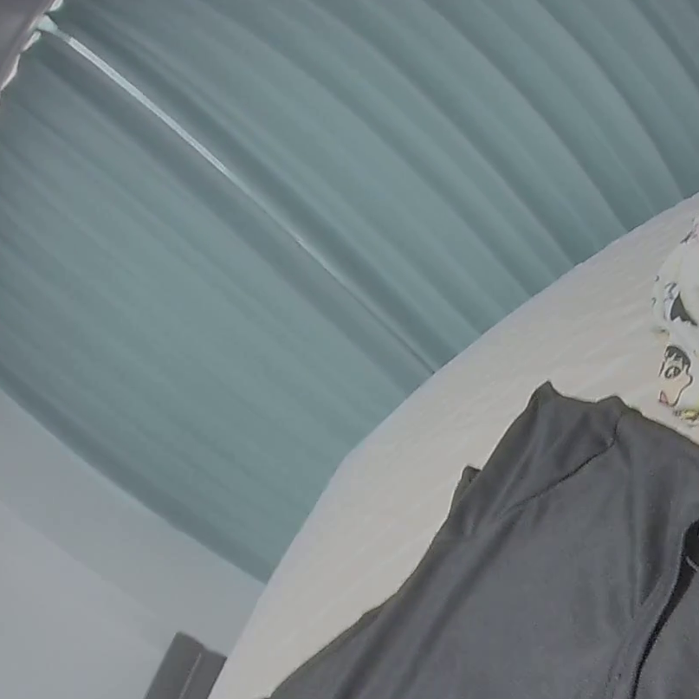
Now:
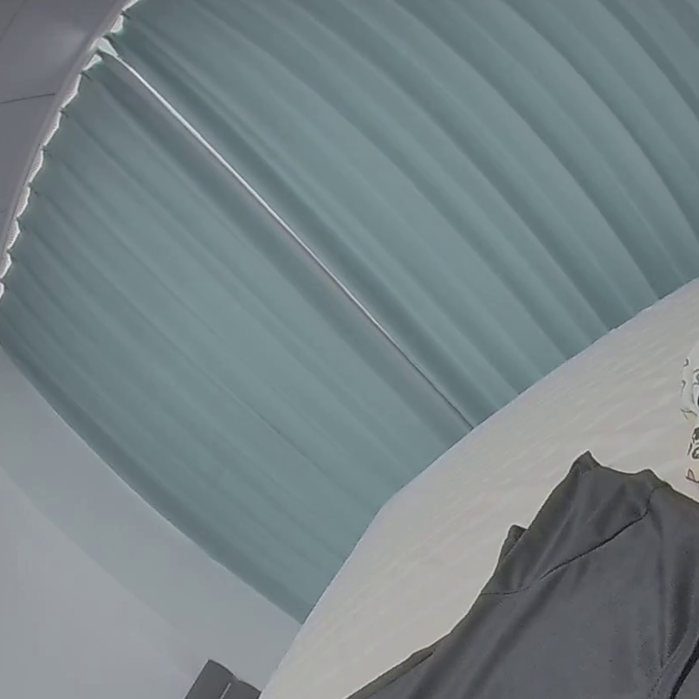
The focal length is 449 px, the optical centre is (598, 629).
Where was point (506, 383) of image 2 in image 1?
[472, 328]
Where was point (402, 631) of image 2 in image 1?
[356, 588]
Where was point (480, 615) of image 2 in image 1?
[431, 566]
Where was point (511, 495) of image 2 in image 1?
[469, 435]
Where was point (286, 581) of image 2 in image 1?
[256, 547]
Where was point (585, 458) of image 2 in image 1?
[545, 388]
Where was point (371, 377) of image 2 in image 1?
[327, 325]
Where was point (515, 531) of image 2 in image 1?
[469, 472]
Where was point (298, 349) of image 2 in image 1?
[250, 301]
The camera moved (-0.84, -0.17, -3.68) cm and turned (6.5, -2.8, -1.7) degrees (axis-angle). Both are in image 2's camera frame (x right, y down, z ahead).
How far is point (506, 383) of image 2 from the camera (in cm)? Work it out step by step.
In image 1: (472, 328)
Lens distortion: too large to triangulate
Estimated depth ≈ 146.7 cm
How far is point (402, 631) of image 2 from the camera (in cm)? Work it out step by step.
In image 1: (356, 588)
Lens distortion: too large to triangulate
Estimated depth ≈ 49.4 cm
